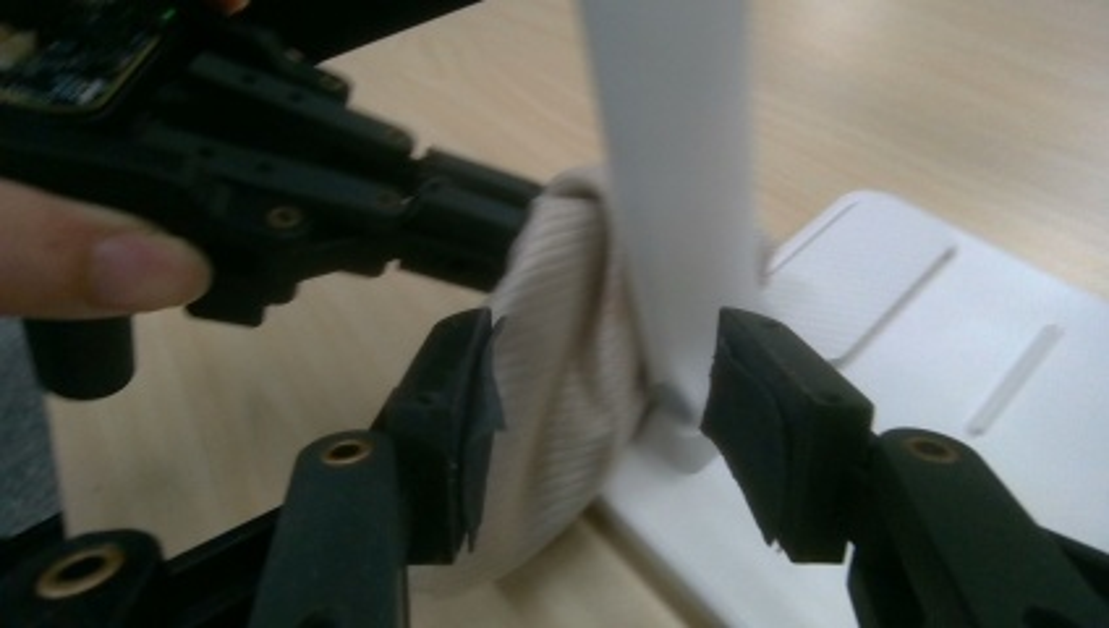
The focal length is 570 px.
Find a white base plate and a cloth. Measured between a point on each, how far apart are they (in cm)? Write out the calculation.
White base plate: pixel (969, 341), depth ~ 18.1 cm
Cloth: pixel (568, 354), depth ~ 13.5 cm
Offset in the image plane ~ 12.9 cm
Depth offset = 18.1 - 13.5 = 4.6 cm
Total distance = sqrt(offset in the image plane**2 + depth offset**2) = sqrt(12.9**2 + 4.6**2) = 13.7 cm
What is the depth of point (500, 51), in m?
0.37
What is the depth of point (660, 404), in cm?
15.4
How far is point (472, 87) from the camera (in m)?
0.34
